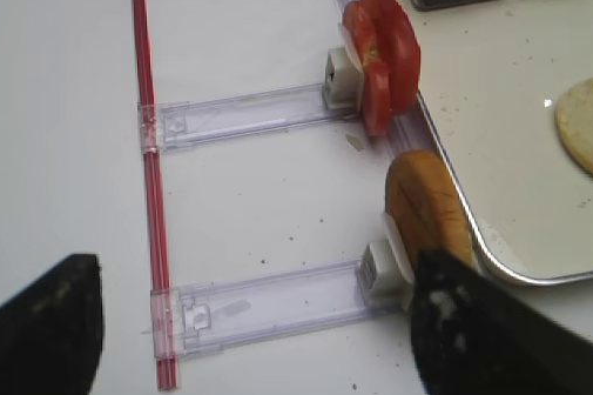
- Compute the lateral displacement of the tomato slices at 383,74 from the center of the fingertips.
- Right by 8.0 cm.
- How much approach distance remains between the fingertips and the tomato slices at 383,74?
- ~23.9 cm.
